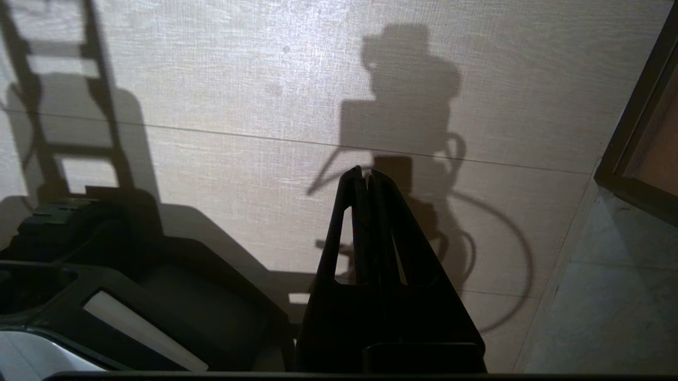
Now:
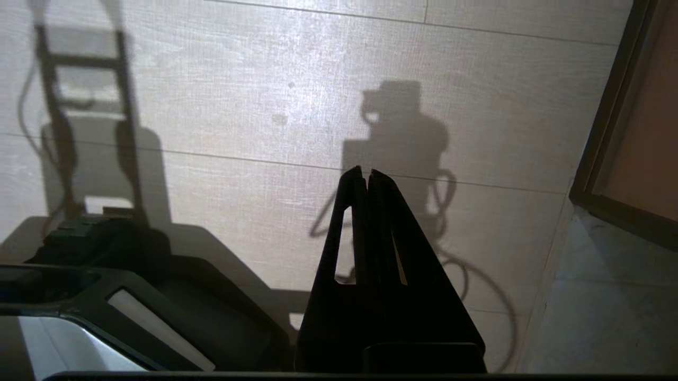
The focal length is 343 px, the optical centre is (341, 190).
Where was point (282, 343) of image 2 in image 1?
[280, 323]
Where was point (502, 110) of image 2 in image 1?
[527, 79]
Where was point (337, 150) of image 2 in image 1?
[338, 123]
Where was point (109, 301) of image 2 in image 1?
[85, 307]
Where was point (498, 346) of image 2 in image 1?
[504, 328]
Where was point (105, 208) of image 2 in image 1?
[87, 188]
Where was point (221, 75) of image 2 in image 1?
[204, 38]
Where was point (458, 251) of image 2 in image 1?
[468, 233]
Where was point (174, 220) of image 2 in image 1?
[163, 200]
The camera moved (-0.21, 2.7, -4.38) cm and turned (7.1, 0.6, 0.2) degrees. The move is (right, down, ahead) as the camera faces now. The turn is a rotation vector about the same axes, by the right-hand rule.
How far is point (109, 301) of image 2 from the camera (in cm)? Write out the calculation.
Match in image 1: (85, 307)
Lens distortion: small
Without the rotation = (85, 307) rotated by (-7.1, -0.6, -0.2) degrees = (66, 359)
Disparity in y = 359 − 301 = 58 px
Pixels from centre = 359 − 190 = 169 px
Depth = (focal length × move down − pixels from centre × move ahead) ÷ disparity = (343 × 2.7 − 169 × (-4.38)) ÷ 58 = (926.1 − (-740.22)) ÷ 58 = 1666.32 ÷ 58 = 28.7 cm
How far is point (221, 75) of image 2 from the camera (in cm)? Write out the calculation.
Match in image 1: (204, 38)
Lens distortion: small
Without the rotation = (204, 38) rotated by (-7.1, -0.6, -0.2) degrees = (206, 86)
Disparity in x = 206 − 221 = -15 px
Pixels from centre = 206 − 341 = -135 px
Depth = (focal length × move right − pixels from centre × move ahead) ÷ disparity = (343 × (-0.21) − (-135) × (-4.38)) ÷ (-15) = (-72.03 − 591.3) ÷ (-15) = -663.33 ÷ (-15) = 44.2 cm
